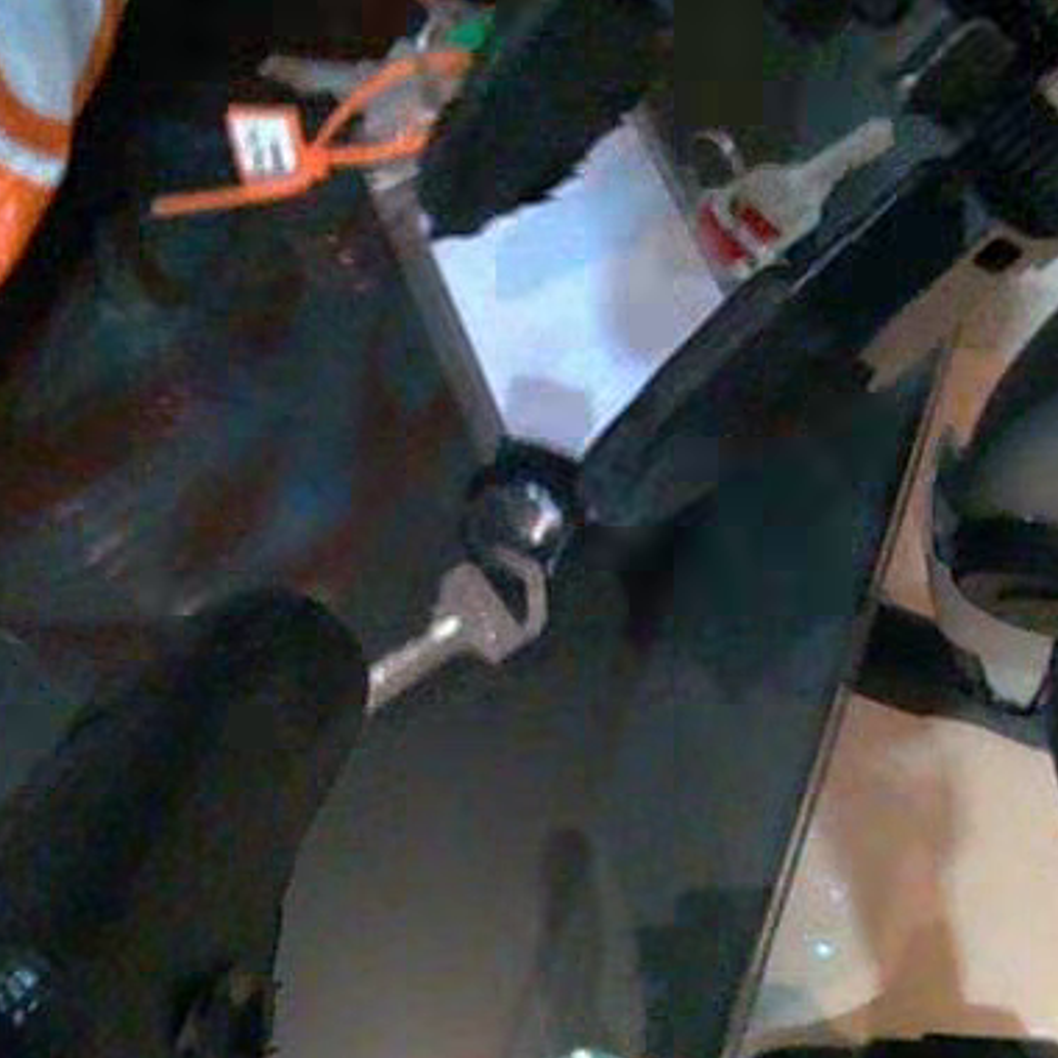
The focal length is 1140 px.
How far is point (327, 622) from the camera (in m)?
0.096
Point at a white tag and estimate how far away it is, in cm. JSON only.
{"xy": [265, 132], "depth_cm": 26.3}
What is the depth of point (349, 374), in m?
0.256
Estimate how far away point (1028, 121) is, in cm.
13.5
